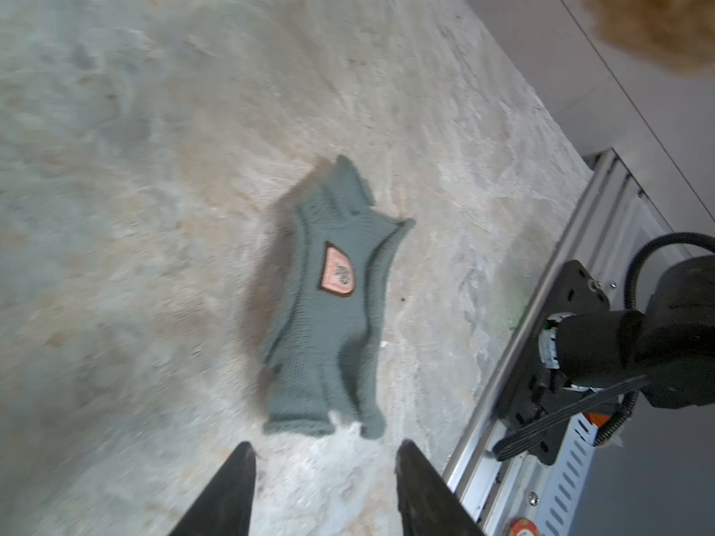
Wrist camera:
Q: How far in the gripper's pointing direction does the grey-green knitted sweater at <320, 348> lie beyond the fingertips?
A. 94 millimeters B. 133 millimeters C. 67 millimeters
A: A. 94 millimeters
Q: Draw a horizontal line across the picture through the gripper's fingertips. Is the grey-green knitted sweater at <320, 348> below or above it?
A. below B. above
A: B. above
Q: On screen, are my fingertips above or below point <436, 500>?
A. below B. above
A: B. above
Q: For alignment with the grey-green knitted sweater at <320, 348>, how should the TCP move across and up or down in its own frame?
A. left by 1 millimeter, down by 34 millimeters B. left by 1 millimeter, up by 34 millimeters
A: A. left by 1 millimeter, down by 34 millimeters
